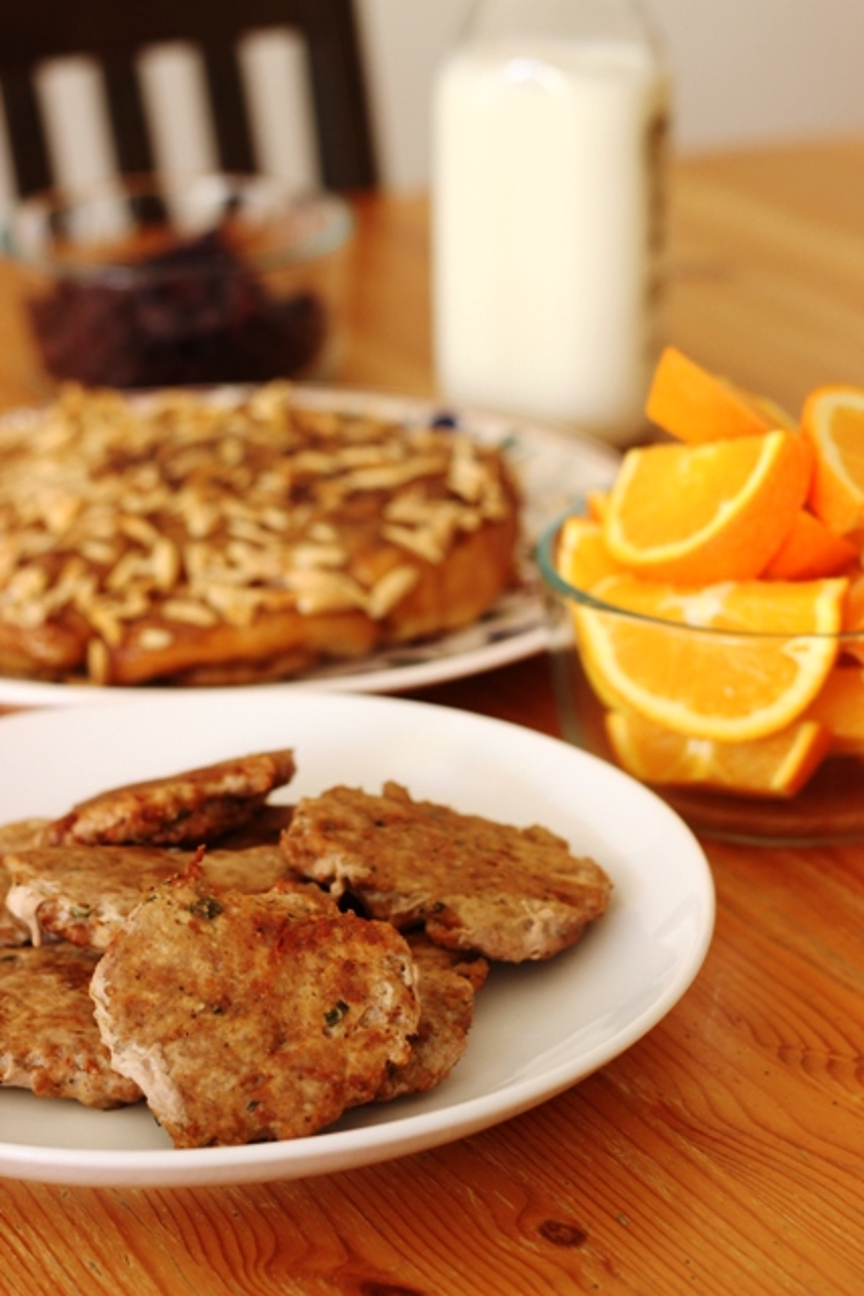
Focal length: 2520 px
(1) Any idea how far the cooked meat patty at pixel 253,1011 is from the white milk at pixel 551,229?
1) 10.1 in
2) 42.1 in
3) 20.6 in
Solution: 3)
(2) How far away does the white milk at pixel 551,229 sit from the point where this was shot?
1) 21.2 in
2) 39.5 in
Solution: 2)
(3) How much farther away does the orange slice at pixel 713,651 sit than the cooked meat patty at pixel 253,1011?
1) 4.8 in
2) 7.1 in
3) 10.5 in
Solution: 1)
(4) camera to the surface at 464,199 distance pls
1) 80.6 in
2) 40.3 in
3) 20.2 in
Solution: 2)
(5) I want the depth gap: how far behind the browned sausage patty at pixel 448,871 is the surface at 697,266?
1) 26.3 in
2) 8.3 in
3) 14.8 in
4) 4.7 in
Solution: 1)
